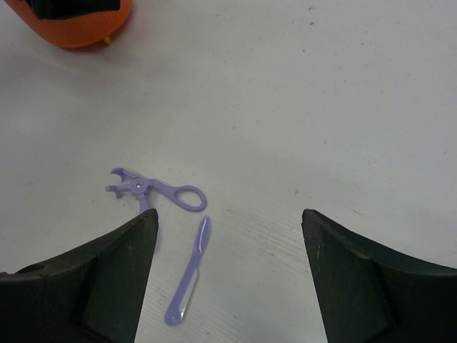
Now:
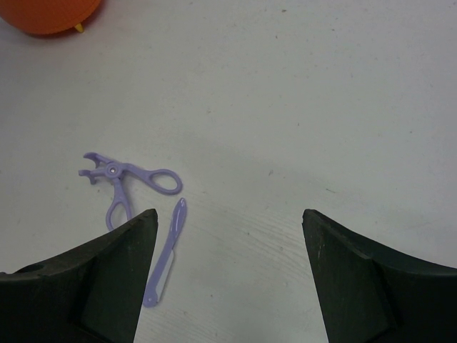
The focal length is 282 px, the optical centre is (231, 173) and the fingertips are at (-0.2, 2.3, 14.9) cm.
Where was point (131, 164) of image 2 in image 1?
[157, 180]
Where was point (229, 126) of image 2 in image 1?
[255, 142]
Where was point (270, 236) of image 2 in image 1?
[295, 258]
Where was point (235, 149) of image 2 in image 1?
[261, 166]
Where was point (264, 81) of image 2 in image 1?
[291, 96]
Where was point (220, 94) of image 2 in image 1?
[245, 109]
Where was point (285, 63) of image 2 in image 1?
[313, 78]
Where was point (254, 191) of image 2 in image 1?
[279, 211]
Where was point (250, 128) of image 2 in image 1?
[276, 145]
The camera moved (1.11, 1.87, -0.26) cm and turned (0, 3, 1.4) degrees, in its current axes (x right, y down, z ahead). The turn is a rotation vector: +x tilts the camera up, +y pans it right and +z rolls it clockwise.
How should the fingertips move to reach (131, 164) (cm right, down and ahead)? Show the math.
Same point in image 1: (157, 180)
Lens distortion: small
Without the rotation = (157, 180) rotated by (0, -3, -1.4) degrees = (141, 182)
Parallax in y = 182 − 164 = 18 px
Pixels from centre = 182 − 173 = 9 px
Depth = (focal length × move down − pixels from centre × move ahead) ÷ parallax = (282 × 1.87 − 9 × (-0.26)) ÷ 18 = (527.34 − (-2.34)) ÷ 18 = 529.68 ÷ 18 = 29.4 cm
Right of the camera = (x − centre x) × depth ÷ focal length = (131 − 231) × 29.4 ÷ 282 = -10.4 cm
Down from the camera = (y − centre y) × depth ÷ focal length = (164 − 173) × 29.4 ÷ 282 = -0.9 cm
Offset = (right, down, depth) − fingertips = (-10.4, -0.9, 29.4) − (-0.2, 2.3, 14.9) = (-10.2, -3.2, 14.5) cm
Between the fingers? no
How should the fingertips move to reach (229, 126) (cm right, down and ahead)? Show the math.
Same point in image 1: (255, 142)
Lens distortion: small
Without the rotation = (255, 142) rotated by (0, -3, -1.4) degrees = (239, 142)
Parallax in y = 142 − 126 = 16 px
Pixels from centre = 142 − 173 = -31 px
Depth = (focal length × move down − pixels from centre × move ahead) ÷ parallax = (282 × 1.87 − (-31) × (-0.26)) ÷ 16 = (527.34 − 8.06) ÷ 16 = 519.28 ÷ 16 = 32.5 cm
Right of the camera = (x − centre x) × depth ÷ focal length = (229 − 231) × 32.5 ÷ 282 = -0.2 cm
Down from the camera = (y − centre y) × depth ÷ focal length = (126 − 173) × 32.5 ÷ 282 = -5.4 cm
Offset = (right, down, depth) − fingertips = (-0.2, -5.4, 32.5) − (-0.2, 2.3, 14.9) = (0.0, -7.7, 17.6) cm
Between the fingers? no
